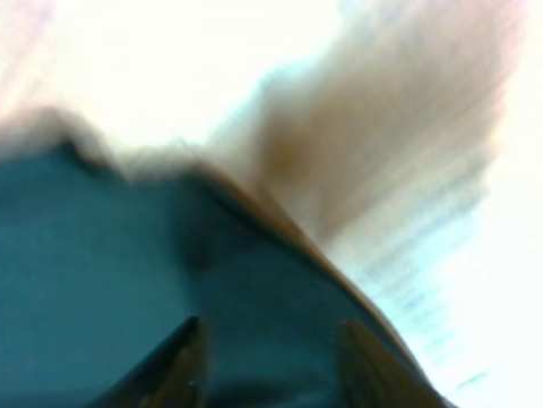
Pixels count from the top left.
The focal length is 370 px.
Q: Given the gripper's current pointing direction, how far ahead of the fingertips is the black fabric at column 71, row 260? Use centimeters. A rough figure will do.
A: Roughly 3 centimetres.
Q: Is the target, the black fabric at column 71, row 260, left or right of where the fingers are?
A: Left.
